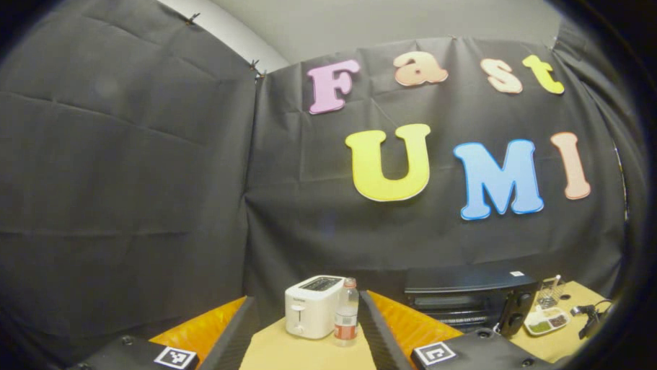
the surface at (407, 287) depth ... 49.7 centimeters.
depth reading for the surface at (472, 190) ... 74.4 centimeters.
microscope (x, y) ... Not visible.
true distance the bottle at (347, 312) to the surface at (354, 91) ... 105.2 centimeters.
